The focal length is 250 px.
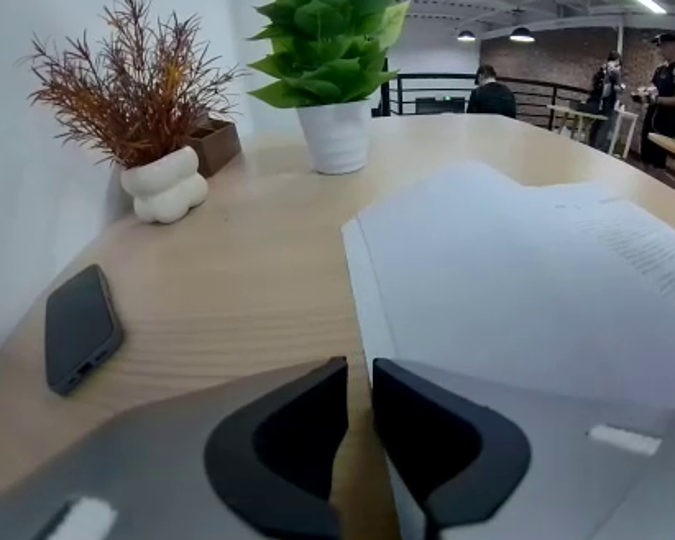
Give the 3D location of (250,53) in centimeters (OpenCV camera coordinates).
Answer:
(-44.1, -102.0, 88.5)

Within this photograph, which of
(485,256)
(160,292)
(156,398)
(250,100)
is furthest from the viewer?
(250,100)

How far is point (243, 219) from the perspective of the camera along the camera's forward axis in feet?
0.87

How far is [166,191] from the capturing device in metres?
0.26

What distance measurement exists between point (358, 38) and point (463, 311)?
0.32m

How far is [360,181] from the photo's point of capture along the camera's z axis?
30.0cm

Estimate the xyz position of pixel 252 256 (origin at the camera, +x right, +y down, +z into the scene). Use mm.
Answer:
(-74, -11, 209)

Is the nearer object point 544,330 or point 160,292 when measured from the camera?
point 544,330

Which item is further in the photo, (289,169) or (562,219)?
(289,169)

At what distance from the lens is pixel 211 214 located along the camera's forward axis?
0.29 meters

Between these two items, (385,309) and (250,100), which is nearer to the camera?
(385,309)

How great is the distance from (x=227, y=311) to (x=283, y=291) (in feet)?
0.14

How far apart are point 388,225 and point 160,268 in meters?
0.22

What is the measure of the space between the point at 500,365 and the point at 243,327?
5.93 inches

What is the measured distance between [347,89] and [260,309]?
257 mm

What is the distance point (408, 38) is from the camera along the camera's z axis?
3.59m

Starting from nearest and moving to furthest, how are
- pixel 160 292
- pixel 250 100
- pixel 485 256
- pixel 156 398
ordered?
pixel 156 398
pixel 485 256
pixel 160 292
pixel 250 100

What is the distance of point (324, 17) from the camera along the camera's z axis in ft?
0.60

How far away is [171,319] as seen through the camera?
165mm

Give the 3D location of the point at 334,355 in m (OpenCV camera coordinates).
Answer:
(-0.002, 0.046, 0.131)

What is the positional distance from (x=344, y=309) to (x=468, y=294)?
0.08m

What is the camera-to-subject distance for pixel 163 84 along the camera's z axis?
19.1 cm

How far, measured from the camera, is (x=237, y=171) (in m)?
0.41
